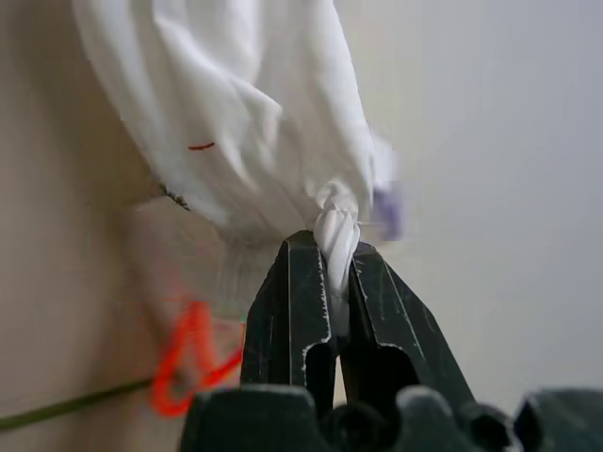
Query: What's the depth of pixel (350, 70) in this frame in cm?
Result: About 9.9 cm.
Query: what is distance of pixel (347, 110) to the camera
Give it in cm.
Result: About 9.4 cm.
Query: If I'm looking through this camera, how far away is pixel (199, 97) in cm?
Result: About 10.3 cm.
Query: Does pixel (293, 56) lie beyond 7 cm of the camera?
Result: Yes.
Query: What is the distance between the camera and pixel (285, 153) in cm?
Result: About 9.9 cm.
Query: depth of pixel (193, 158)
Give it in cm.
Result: About 11.1 cm.
